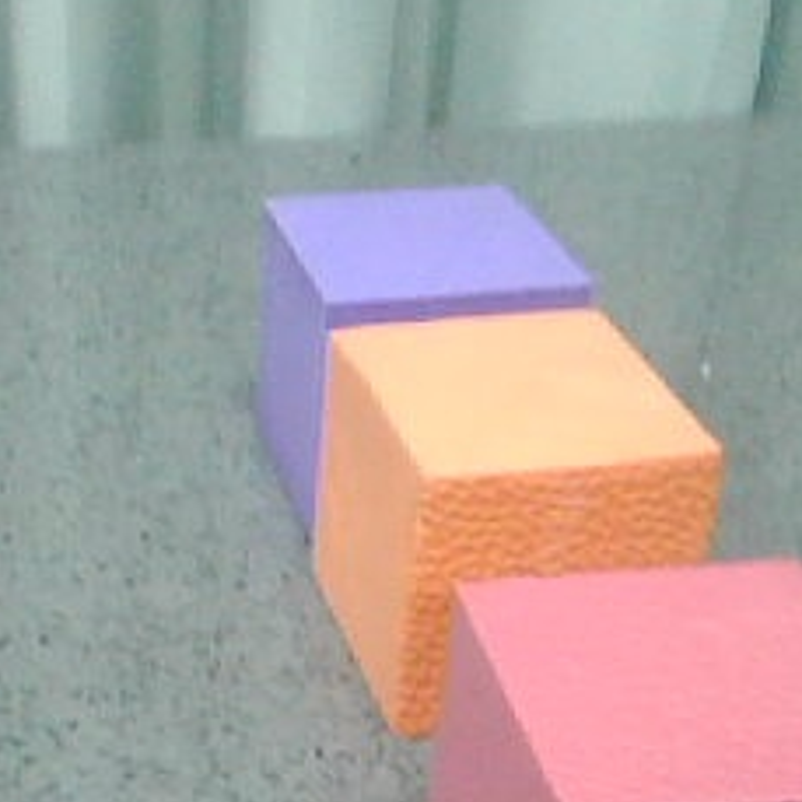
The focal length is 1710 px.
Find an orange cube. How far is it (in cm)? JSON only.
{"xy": [499, 446], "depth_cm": 31.6}
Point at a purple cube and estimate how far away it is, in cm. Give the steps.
Location: (415, 253)
Endpoints: (260, 389), (508, 189)
Span in pixels = √((508 - 260)² + (389 - 189)²) = 319 px
Actual span ≈ 7.7 cm
Depth = focal length × actual span / span in pixels = 1710 × 7.7 / 319 = 41.3 cm
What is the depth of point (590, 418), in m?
0.325
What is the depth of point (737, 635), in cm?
26.7
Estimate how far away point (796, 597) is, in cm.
27.6
